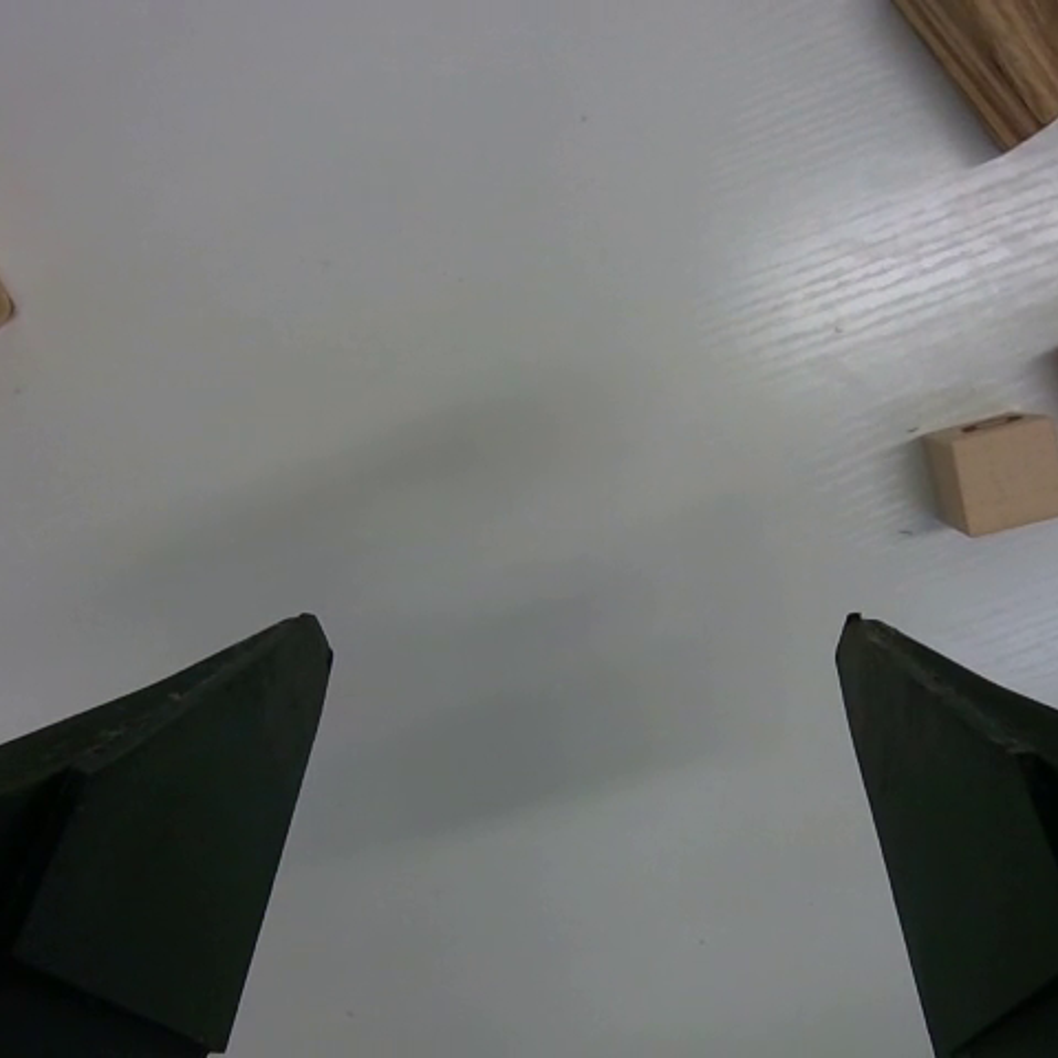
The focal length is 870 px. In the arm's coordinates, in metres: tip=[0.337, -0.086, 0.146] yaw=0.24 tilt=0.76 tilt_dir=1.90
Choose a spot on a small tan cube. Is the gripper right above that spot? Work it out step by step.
Small tan cube: at (997, 468)
Spot straight below the gripper: (628, 538)
Error right in the image ≈ 0.109 m
Error up in the image ≈ 0.025 m
Image right, in the arm's axes = (cos(yaw), sin(yaw)) = (cos(0.24), sin(0.24)) = (0.971, 0.238)
Image up, in the arm's axes = (-sin(yaw), cos(yaw)) = (-0.238, 0.971)
Move = error right × image right + error up × image up = 0.109 × (0.971, 0.238) + 0.025 × (-0.238, 0.971) = (0.100, 0.050) m
Goal = tip + move = (0.337, -0.086) + (0.100, 0.050) = (0.437, -0.036) m
Length of the move = √(0.100² + 0.050²) = 0.112 m
Lined up (within 0.02 m)? 0.112 ≥ 0.02, so no
